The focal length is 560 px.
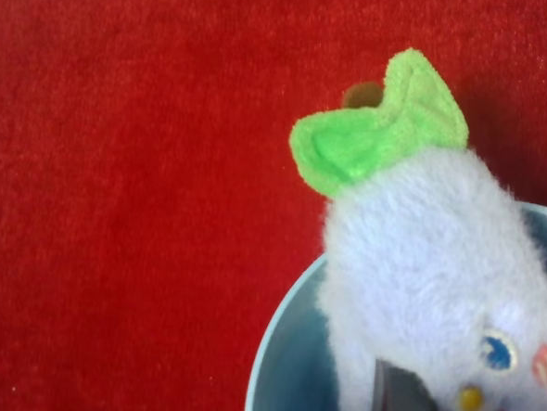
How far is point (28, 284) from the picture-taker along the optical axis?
0.25 m

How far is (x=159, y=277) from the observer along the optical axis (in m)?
0.23

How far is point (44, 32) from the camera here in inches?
12.59

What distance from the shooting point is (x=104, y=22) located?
0.31 m

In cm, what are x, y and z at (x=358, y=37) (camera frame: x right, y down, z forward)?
(3.7, -7.4, 24.9)

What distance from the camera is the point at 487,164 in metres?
0.21

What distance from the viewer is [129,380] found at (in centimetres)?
22.0

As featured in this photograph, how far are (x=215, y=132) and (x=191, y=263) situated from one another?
6.2 cm

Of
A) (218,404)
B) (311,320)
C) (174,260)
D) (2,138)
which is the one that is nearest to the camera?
(311,320)

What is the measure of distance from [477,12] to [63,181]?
0.657 feet

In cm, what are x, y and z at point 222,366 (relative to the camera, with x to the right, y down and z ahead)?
(-1.9, 6.0, 21.0)

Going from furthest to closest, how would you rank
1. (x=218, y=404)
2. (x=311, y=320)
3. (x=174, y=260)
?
(x=174, y=260), (x=218, y=404), (x=311, y=320)

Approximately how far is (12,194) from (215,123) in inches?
4.27

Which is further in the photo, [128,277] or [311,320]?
[128,277]

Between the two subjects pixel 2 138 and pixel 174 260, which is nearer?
pixel 174 260

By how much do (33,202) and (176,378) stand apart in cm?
11.8

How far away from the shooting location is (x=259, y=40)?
10.51 inches

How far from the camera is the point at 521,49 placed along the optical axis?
8.71 inches

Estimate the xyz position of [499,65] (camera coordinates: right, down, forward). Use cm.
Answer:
(8.9, -5.5, 22.2)

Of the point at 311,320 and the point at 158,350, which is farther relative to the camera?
the point at 158,350

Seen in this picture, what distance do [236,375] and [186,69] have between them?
0.485 feet

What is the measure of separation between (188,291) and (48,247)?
77 millimetres

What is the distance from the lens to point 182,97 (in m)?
0.27
